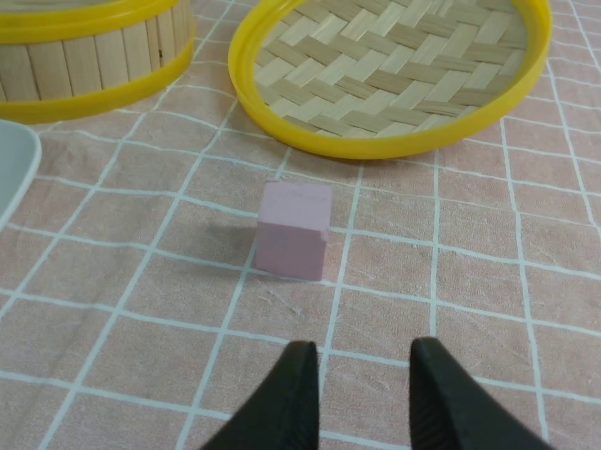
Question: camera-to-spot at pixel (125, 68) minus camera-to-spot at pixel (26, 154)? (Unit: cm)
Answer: 6.8

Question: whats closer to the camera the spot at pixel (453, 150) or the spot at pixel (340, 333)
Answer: spot at pixel (340, 333)

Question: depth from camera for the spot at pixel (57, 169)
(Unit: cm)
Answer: 33.5

